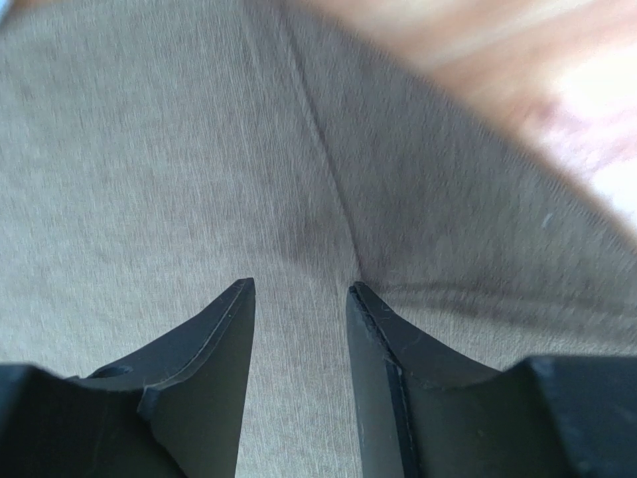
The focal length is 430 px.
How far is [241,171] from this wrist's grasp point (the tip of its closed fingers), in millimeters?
47

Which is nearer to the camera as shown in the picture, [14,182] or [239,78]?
[239,78]

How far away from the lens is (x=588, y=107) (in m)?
0.112

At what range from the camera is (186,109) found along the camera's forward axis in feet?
0.500

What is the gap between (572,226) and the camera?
12.5 cm

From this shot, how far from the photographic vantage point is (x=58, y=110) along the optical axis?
173 mm

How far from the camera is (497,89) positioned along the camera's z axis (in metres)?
0.118

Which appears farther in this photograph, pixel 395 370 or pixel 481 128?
pixel 481 128

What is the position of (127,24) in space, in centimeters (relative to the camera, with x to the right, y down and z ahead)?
(-6.8, -7.6, 14.7)

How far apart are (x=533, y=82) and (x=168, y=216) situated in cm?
13.8

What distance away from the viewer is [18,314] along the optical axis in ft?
0.818

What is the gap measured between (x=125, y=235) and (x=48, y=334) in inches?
4.35

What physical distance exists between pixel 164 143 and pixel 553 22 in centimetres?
13.1

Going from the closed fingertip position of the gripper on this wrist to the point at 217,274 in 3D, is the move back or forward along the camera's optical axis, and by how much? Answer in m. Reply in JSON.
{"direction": "forward", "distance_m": 0.030}

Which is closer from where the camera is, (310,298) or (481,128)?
(481,128)

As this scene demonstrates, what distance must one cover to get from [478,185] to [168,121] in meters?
0.111

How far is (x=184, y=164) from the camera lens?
0.533 ft

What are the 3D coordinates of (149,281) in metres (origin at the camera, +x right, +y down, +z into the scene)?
(-0.079, 0.020, 0.196)

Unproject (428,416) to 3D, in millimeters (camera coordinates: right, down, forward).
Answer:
(14, 22, 54)

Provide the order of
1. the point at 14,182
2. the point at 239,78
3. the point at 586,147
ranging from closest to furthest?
the point at 586,147 < the point at 239,78 < the point at 14,182

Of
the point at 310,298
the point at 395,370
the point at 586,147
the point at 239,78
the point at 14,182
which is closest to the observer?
the point at 395,370

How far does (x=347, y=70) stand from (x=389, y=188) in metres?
0.039

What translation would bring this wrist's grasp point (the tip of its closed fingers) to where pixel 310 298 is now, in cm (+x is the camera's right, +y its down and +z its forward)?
(0.4, 0.7, 1.9)

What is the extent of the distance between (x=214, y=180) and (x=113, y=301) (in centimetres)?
9.8

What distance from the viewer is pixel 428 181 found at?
0.439 ft

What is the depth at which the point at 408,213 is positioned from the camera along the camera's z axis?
0.140 m

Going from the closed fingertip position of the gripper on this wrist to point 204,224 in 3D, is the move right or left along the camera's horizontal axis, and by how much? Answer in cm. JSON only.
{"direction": "left", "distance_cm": 3.9}
